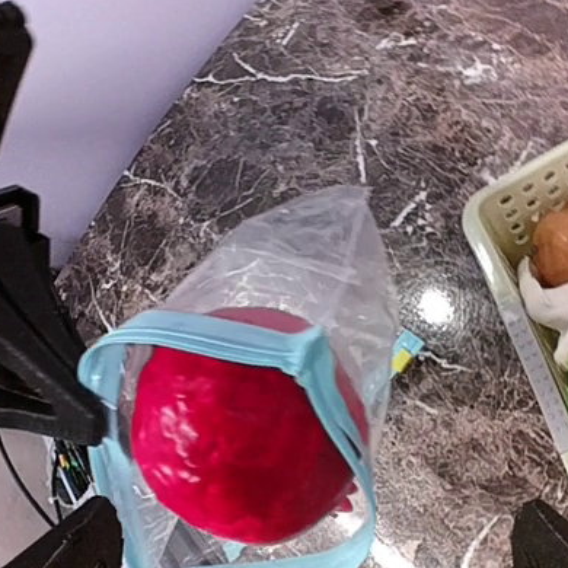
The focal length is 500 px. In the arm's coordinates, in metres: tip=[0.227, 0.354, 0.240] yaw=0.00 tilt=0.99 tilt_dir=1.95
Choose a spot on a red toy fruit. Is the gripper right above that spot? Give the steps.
Red toy fruit: at (233, 449)
Spot straight below the gripper: (502, 499)
Gap right in the image ≈ -0.028 m
Gap up in the image ≈ 0.020 m
Image right, in the arm's axes = (cos(yaw), sin(yaw)) = (cos(0.00), sin(0.00)) = (1.000, 0.000)
Image up, in the arm's axes = (-sin(yaw), cos(yaw)) = (0.000, 1.000)
Move = gap right × image right + gap up × image up = -0.028 × (1.000, 0.000) + 0.020 × (0.000, 1.000) = (-0.028, 0.020) m
New position = tip + move = (0.227, 0.354) + (-0.028, 0.020) = (0.199, 0.374) m
Distance to move = √((-0.028)² + 0.020²) = 0.034 m
Lined up (within 0.02 m)? 0.034 ≥ 0.02, so no
